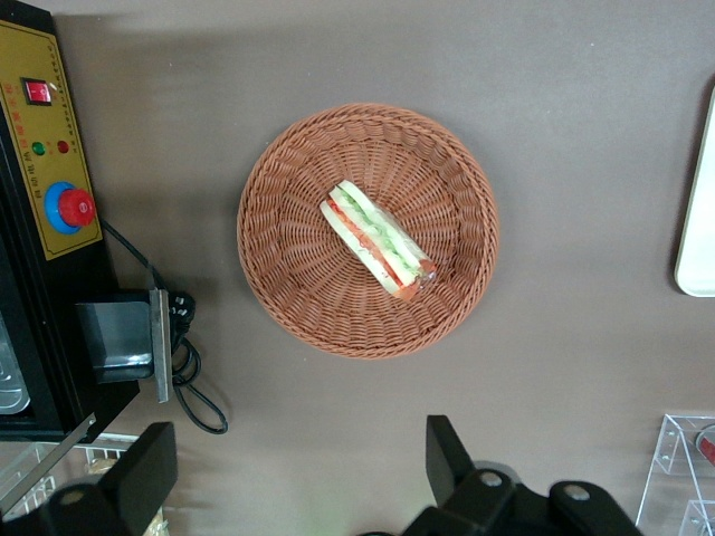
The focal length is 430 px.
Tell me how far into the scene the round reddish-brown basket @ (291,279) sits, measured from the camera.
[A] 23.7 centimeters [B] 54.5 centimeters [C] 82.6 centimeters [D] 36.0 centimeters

[B] 54.5 centimeters

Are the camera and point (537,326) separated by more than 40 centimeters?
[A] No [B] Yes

[B] Yes

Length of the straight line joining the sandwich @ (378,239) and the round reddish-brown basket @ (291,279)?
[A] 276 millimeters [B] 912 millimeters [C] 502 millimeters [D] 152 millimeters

[D] 152 millimeters

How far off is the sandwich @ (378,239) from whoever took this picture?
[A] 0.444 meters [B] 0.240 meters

[A] 0.444 meters

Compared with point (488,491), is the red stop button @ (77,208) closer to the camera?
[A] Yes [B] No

[B] No

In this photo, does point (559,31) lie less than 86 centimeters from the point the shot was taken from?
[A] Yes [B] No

[A] Yes

